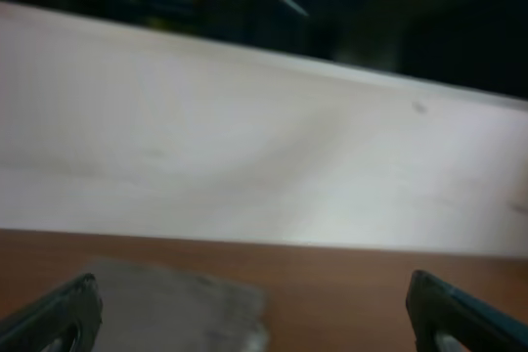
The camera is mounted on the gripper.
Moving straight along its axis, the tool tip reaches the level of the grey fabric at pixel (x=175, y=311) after 9.3 inches.
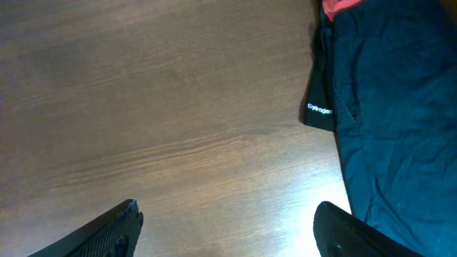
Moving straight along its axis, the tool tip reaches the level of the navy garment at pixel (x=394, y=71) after 13.1 inches.
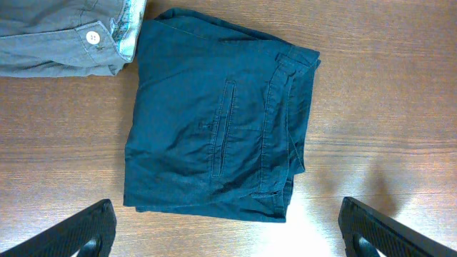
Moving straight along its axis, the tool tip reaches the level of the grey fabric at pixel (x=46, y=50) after 8.6 inches.
